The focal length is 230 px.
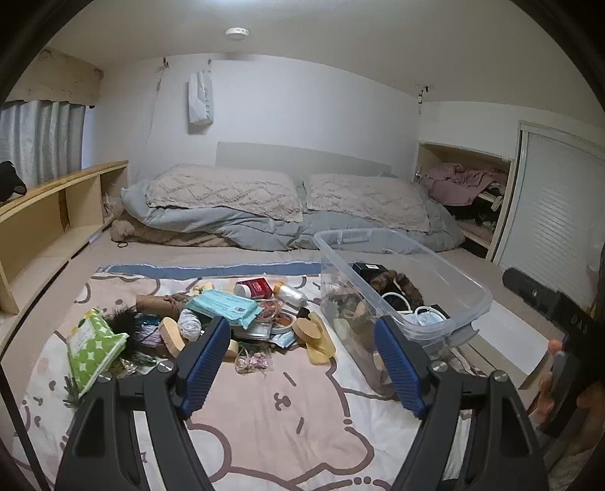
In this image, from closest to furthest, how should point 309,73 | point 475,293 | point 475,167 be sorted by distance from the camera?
point 475,293, point 309,73, point 475,167

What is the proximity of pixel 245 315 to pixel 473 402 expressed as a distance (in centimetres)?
41.8

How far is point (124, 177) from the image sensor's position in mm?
1024

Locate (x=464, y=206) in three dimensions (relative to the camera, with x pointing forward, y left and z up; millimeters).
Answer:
(1213, -1062, 341)

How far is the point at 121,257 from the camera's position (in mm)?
670

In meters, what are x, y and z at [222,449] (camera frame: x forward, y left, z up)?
(0.244, 0.116, -0.281)

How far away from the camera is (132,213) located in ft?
2.392

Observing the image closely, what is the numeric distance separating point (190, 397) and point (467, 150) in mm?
1652

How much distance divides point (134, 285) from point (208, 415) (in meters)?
0.436

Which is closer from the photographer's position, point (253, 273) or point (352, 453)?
point (352, 453)

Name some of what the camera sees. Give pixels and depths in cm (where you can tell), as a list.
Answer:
- clear plastic bin (445,275)
- pink cartoon-print blanket (264,415): 31.5 cm

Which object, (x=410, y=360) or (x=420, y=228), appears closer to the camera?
(x=410, y=360)

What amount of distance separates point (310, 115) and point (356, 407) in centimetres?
141.8

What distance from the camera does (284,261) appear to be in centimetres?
84.8

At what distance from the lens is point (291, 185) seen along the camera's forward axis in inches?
41.39

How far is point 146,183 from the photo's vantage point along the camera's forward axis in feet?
2.757

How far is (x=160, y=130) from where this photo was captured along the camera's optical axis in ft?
3.264

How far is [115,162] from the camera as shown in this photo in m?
0.867
